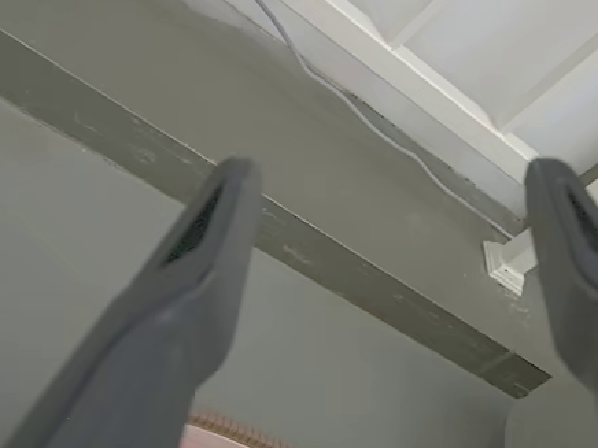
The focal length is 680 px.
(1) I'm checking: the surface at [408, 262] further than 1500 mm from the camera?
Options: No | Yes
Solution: No
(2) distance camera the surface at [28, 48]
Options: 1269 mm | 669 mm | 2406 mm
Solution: 669 mm
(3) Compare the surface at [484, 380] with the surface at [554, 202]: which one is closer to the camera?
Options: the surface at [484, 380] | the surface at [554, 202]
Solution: the surface at [554, 202]
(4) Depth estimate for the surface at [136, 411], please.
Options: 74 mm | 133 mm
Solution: 74 mm
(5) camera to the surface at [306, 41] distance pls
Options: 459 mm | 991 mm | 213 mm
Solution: 991 mm
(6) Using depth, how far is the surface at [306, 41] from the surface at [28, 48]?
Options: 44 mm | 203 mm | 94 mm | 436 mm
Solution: 436 mm
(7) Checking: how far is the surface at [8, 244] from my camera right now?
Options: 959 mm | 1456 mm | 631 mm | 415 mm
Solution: 631 mm
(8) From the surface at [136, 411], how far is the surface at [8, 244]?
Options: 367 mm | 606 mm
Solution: 606 mm
